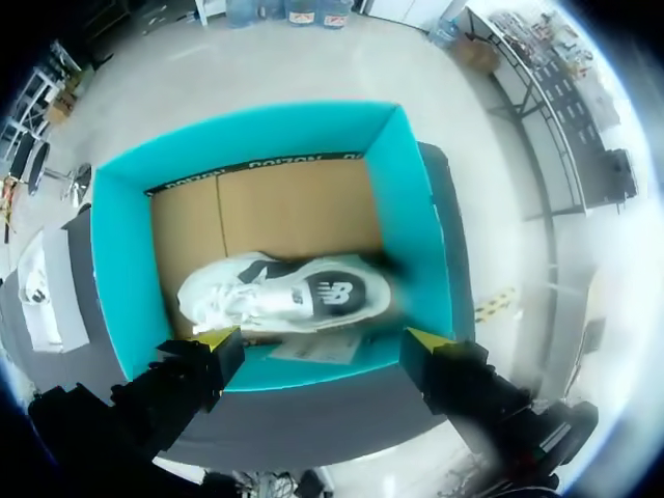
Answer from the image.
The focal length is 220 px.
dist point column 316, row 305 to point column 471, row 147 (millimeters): 1821
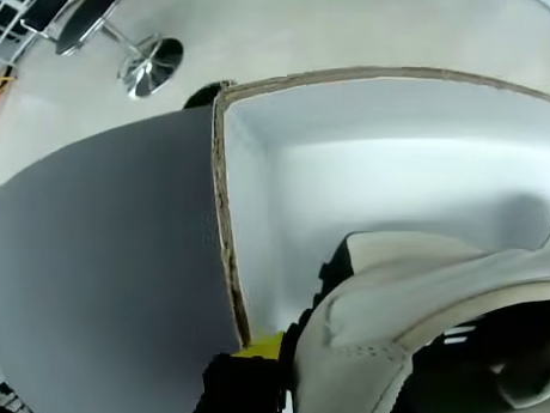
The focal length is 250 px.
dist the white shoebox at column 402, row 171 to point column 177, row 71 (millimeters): 1258
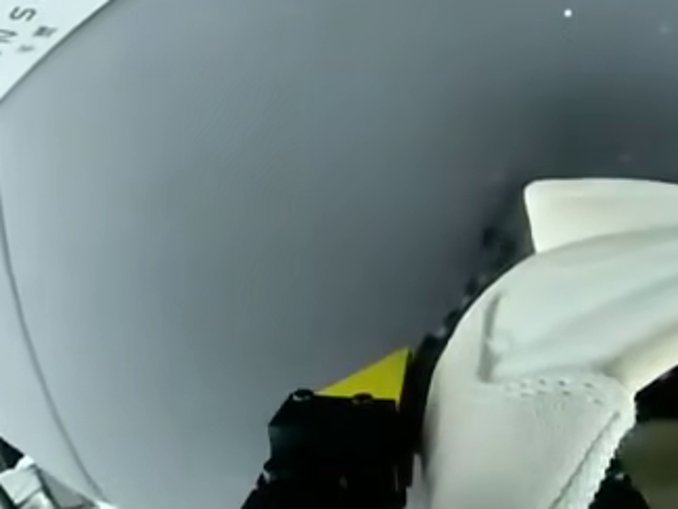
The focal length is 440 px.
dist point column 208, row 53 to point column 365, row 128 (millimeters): 79
